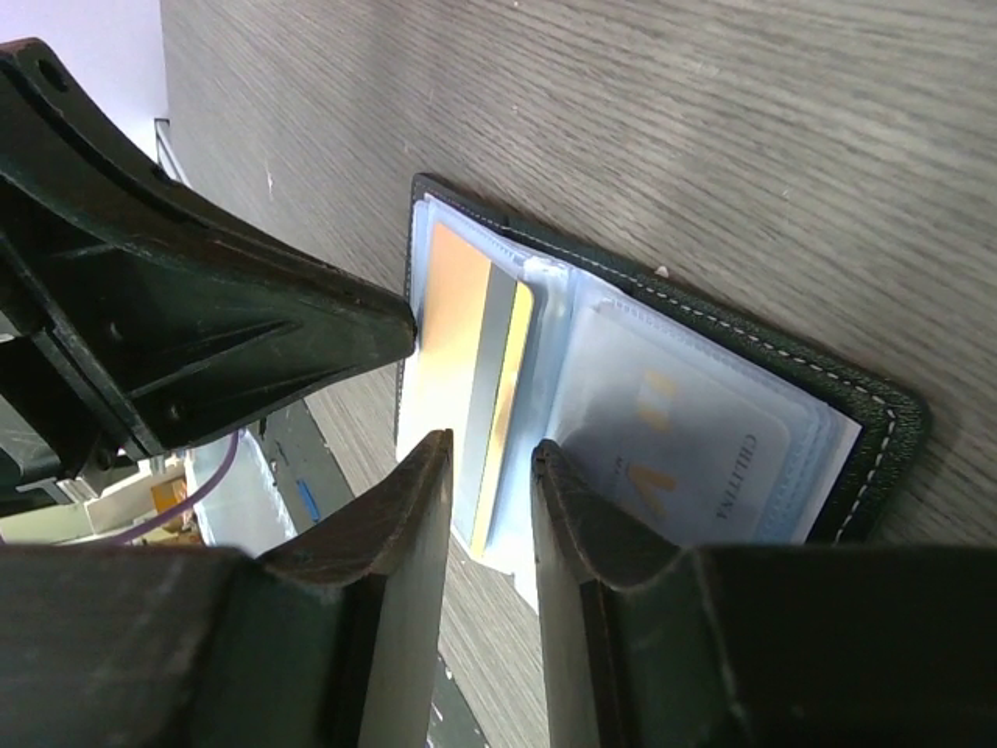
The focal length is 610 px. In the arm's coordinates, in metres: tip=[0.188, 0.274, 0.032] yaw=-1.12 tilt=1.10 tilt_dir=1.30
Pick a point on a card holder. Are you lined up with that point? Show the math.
Card holder: pixel (891, 413)
Going straight down, the gripper lands at: (513, 441)
Offset right in the picture: about 0.081 m
Offset up in the picture: about 0.027 m
Picture right, in the arm's axes = (cos(yaw), sin(yaw)) = (cos(-1.12), sin(-1.12)) = (0.436, -0.900)
Picture up, in the arm's axes = (-sin(yaw), cos(yaw)) = (0.900, 0.436)
Move = offset right * picture right + offset up * picture up = 0.081 * (0.436, -0.900) + 0.027 * (0.900, 0.436) = (0.060, -0.061) m
New position = tip + move = (0.188, 0.274) + (0.060, -0.061) = (0.248, 0.213) m
Distance to move = sqrt(0.060^2 + (-0.061)^2) = 0.086 m
Lined up (within 0.02 m)? 0.086 >= 0.02, so no
